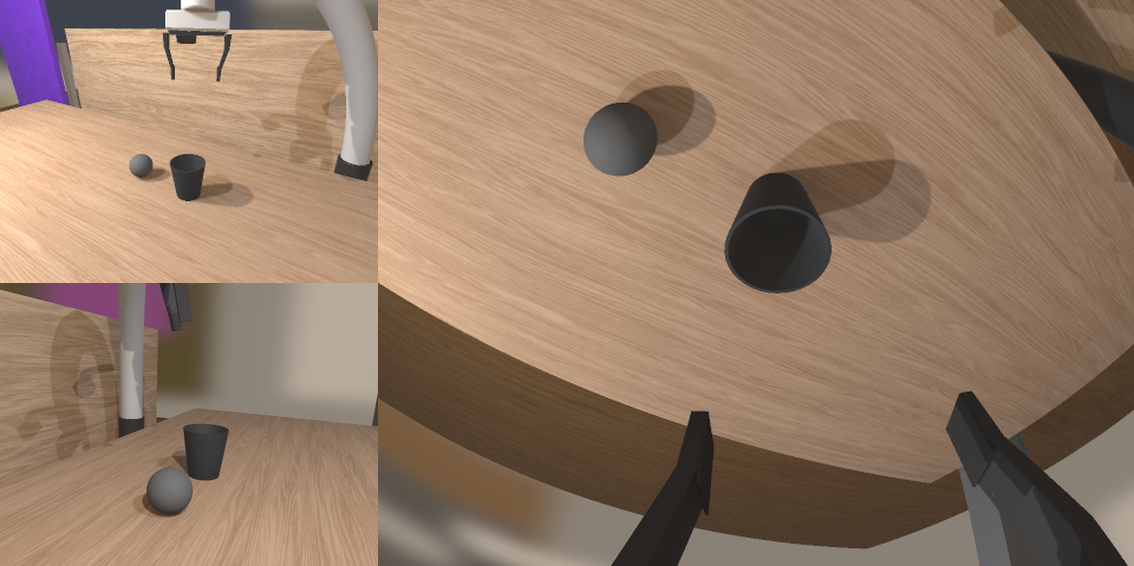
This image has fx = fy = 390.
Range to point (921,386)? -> 58.6 centimetres
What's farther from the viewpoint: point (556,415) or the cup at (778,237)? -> point (556,415)
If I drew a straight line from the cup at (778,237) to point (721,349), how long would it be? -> 21.3 centimetres
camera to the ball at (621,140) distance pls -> 28.6 centimetres
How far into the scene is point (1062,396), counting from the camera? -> 62.9 centimetres
